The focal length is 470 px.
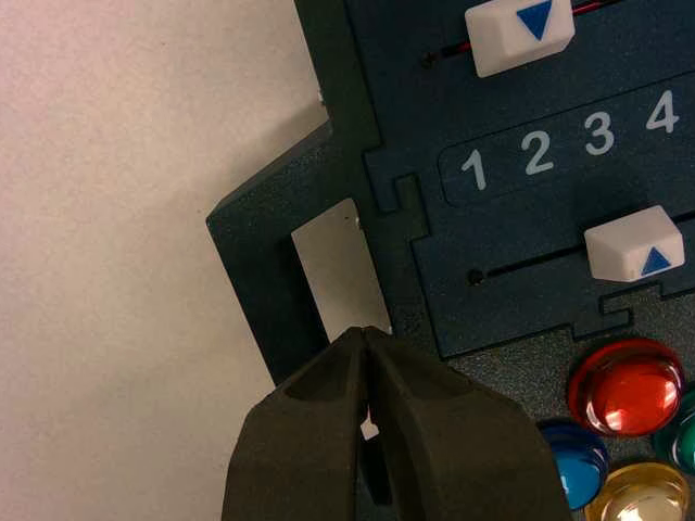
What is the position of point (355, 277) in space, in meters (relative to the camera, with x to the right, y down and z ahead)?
(0.003, 0.008, 0.215)

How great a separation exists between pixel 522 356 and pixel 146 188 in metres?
0.159

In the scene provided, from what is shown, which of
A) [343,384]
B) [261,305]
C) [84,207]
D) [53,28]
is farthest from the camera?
[84,207]

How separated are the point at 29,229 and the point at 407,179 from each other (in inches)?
6.94

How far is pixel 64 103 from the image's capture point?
0.181m

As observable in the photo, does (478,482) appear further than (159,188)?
No

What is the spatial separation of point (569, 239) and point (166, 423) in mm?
213

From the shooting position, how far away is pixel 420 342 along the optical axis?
12.7cm

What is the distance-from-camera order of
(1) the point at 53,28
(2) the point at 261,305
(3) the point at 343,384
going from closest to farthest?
1. (3) the point at 343,384
2. (2) the point at 261,305
3. (1) the point at 53,28

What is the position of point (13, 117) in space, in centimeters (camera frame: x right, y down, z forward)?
(-13.3, -5.7, 18.1)

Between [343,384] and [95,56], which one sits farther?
[95,56]

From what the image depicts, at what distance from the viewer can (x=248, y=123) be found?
7.40 inches

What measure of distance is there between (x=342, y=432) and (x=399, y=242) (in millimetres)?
52

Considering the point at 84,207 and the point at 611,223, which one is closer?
the point at 611,223

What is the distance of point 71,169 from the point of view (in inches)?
7.49

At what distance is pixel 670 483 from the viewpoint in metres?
0.147

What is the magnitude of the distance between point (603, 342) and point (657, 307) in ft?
0.054

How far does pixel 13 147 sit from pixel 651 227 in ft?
0.728

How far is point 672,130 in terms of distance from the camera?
11.0 cm

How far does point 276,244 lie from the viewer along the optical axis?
4.44 inches

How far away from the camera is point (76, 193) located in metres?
0.194

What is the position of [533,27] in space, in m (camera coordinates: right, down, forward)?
(0.034, -0.043, 0.088)

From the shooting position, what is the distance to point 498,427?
78 mm
